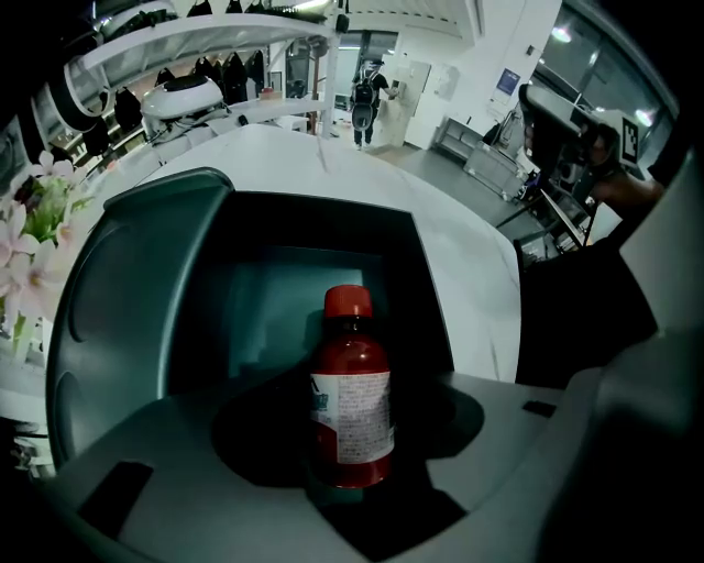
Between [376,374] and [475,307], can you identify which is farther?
[475,307]

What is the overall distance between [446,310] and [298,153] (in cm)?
32.0

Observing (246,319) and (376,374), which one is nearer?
(376,374)

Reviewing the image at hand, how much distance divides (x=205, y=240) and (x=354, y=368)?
9.8cm

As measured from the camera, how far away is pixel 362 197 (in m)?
0.20

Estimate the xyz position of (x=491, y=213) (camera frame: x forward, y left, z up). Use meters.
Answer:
(1.702, -1.905, 0.909)

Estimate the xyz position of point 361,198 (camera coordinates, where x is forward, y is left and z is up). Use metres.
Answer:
(0.203, -0.019, 0.110)

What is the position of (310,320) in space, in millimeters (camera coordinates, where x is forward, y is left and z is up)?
(115, 26, -27)

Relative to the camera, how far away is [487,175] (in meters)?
2.09

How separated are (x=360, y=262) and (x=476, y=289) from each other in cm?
15.2

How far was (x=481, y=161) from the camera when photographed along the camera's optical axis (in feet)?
6.61

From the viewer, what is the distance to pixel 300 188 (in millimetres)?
191

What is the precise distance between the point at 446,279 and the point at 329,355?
0.15 meters

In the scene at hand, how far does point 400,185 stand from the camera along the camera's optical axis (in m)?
0.24

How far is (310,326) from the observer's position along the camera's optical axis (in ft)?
0.37

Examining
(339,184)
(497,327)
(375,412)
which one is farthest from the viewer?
(339,184)

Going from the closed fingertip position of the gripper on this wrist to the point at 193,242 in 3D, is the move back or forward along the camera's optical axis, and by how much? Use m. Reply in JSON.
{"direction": "back", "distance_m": 0.047}

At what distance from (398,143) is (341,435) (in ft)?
12.92

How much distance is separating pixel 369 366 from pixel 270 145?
375 mm

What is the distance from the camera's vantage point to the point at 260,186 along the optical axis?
0.18 metres

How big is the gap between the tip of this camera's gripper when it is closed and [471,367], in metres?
0.12

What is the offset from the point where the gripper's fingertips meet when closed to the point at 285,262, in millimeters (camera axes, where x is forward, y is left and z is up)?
(22, 58, 70)

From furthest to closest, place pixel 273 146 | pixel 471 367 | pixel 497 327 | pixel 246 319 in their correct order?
pixel 273 146, pixel 497 327, pixel 471 367, pixel 246 319

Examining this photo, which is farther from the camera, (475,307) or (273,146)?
(273,146)

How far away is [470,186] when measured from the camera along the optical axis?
78.29 inches

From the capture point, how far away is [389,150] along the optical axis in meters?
2.41

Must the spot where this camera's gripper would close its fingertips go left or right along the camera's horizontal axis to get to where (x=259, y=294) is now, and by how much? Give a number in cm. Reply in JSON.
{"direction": "left", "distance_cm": 7.4}
